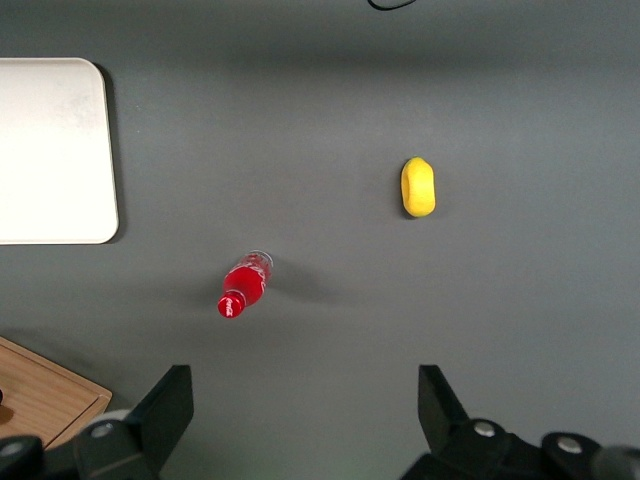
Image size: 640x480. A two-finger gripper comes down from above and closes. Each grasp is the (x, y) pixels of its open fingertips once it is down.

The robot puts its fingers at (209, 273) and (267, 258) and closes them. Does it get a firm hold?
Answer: No

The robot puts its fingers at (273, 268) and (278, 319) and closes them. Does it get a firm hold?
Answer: No

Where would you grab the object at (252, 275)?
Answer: [[220, 283], [256, 305]]

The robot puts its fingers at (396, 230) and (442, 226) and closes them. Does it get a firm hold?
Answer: No

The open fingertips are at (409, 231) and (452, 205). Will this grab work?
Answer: No

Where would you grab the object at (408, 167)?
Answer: [[391, 191], [438, 183]]

